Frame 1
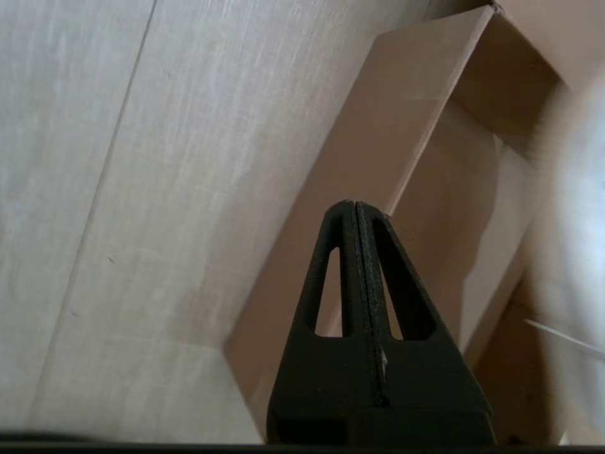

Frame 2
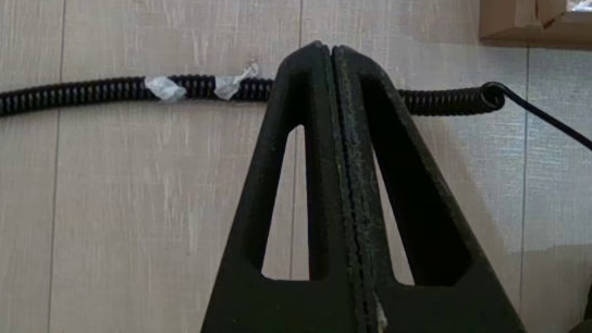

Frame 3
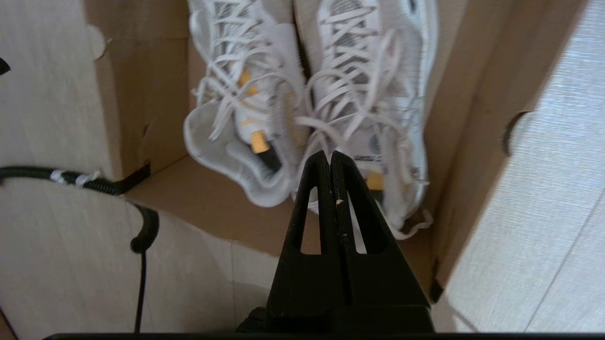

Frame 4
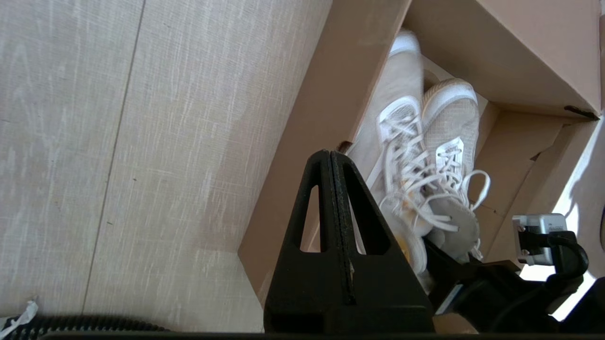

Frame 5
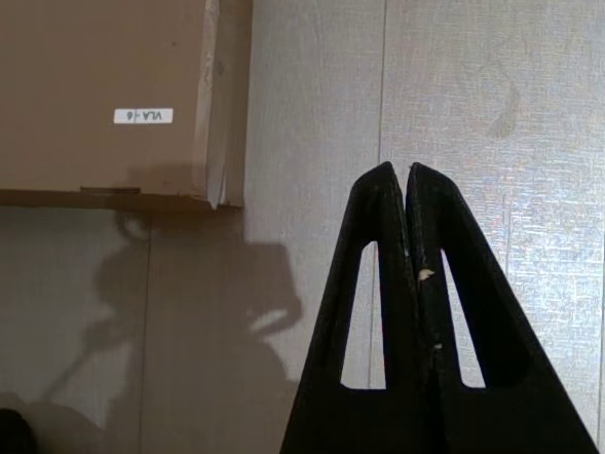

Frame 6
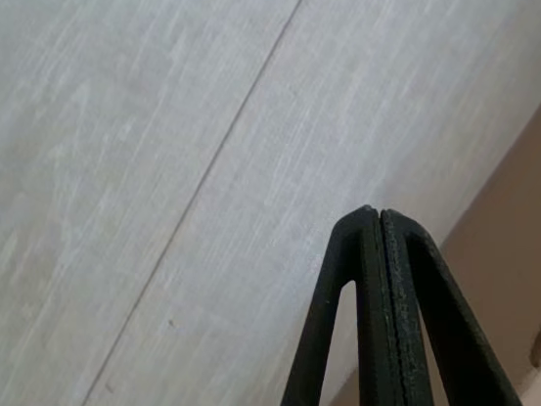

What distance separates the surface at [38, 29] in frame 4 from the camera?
22.5 centimeters
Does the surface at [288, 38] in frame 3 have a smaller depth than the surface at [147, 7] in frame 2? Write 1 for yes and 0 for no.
1
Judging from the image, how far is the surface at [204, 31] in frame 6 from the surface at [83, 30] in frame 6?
5.7 centimeters
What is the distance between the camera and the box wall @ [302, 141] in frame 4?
28.6 centimeters
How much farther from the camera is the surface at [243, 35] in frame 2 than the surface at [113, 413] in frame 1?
25.2 centimeters
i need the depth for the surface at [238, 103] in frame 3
24.2 centimeters
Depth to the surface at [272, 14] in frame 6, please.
33.4 centimeters
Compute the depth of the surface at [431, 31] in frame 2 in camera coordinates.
59.8 centimeters
